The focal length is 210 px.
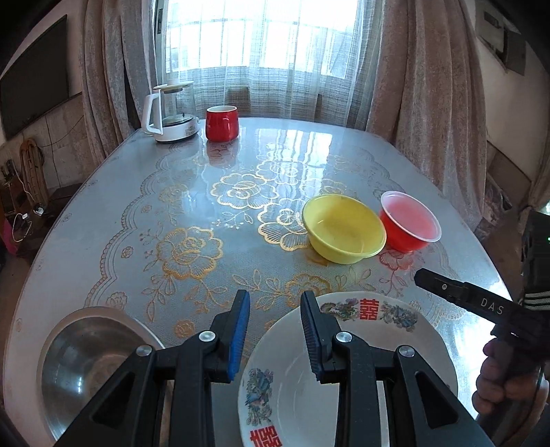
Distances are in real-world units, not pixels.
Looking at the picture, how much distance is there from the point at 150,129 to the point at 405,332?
628mm

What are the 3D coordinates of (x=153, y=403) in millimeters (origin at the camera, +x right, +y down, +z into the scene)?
(-41, 59, 42)

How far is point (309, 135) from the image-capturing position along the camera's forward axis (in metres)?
0.612

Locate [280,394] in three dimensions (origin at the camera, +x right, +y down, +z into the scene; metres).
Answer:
(0.004, 0.127, 0.120)

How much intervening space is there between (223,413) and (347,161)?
1.794 ft

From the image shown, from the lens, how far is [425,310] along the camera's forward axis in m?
0.215

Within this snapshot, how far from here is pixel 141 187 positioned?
0.353 m

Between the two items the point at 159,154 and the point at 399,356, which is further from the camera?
the point at 159,154

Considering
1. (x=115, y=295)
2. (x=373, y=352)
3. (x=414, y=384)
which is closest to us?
(x=414, y=384)

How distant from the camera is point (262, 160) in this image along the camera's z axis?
45.2 cm

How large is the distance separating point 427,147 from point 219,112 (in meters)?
0.865

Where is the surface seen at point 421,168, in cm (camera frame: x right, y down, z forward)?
(67.0, -26.6, 78.2)

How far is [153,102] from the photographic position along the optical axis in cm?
40.8

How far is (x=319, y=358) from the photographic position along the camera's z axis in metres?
0.067

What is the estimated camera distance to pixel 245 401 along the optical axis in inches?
4.08

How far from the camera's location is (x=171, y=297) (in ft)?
0.675

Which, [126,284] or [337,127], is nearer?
[126,284]

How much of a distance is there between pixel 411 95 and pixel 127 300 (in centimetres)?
111.8

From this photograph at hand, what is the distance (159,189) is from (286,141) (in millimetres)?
354

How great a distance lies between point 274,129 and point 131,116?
27.12 inches

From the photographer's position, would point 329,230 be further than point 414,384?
Yes

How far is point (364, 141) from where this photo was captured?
2.150ft

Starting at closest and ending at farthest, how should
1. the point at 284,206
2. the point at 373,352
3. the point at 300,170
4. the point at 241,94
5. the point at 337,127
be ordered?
the point at 373,352, the point at 284,206, the point at 300,170, the point at 337,127, the point at 241,94
